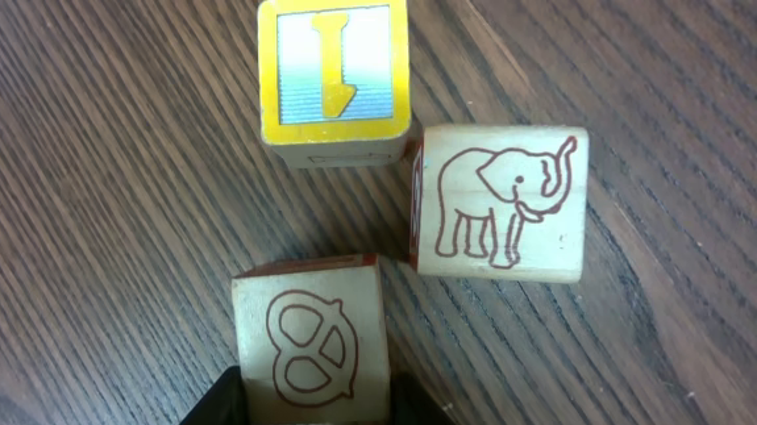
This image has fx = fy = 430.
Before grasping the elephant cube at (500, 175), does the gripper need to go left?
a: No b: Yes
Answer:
a: No
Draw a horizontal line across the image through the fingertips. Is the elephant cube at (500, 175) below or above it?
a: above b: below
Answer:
a: above
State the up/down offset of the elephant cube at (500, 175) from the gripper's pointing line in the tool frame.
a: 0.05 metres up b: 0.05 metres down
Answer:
a: 0.05 metres up
